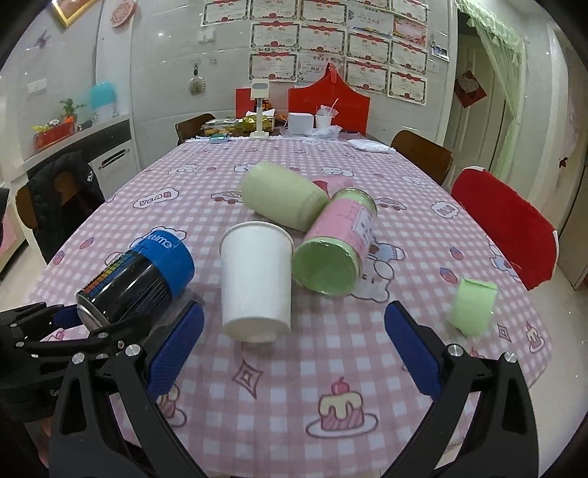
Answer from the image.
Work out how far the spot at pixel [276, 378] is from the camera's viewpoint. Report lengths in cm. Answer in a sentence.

From the lens, the spot at pixel [276, 378] is about 15.7 centimeters away.

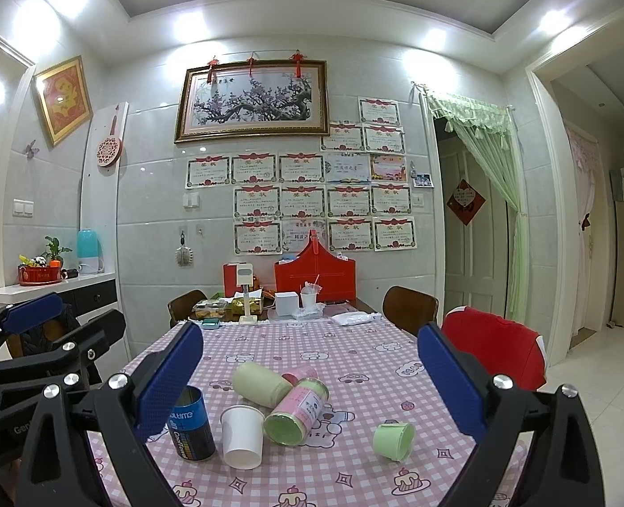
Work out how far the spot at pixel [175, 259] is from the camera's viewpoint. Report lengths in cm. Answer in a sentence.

From the lens, the spot at pixel [175, 259] is about 151.6 centimeters away.

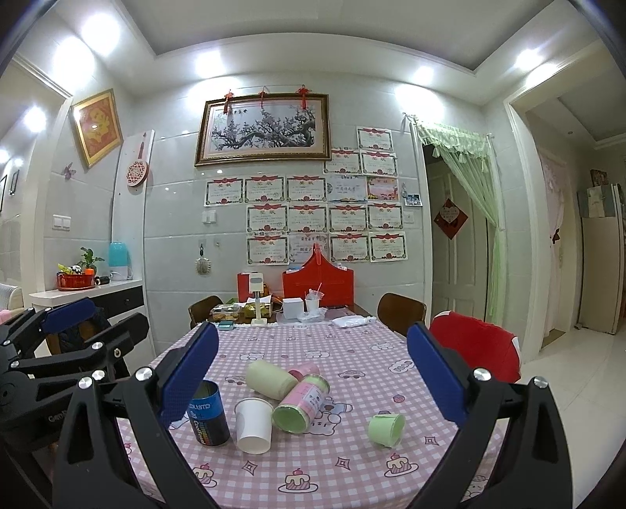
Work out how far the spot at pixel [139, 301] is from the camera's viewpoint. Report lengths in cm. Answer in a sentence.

From the lens, the spot at pixel [139, 301] is about 140.5 centimeters away.

